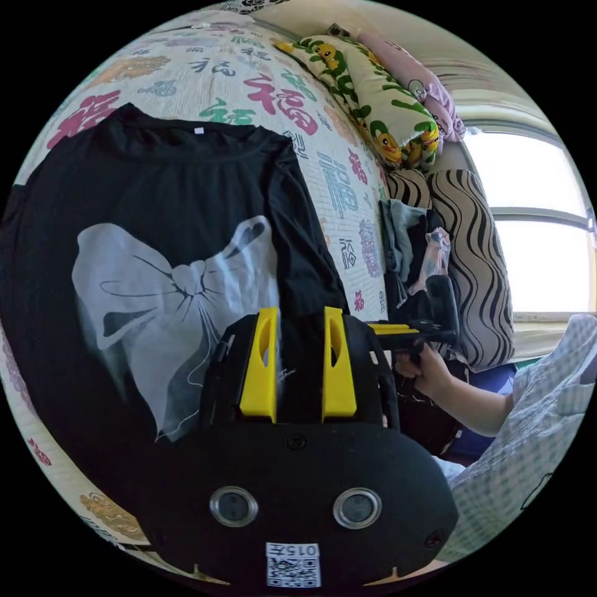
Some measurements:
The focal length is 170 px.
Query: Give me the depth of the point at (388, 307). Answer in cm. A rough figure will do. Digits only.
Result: 50
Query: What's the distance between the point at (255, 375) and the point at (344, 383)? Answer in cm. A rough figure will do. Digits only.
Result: 4
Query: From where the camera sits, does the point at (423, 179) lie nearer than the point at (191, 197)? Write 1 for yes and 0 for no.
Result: 0
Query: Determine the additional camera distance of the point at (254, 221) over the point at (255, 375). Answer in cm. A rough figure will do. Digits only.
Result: 10
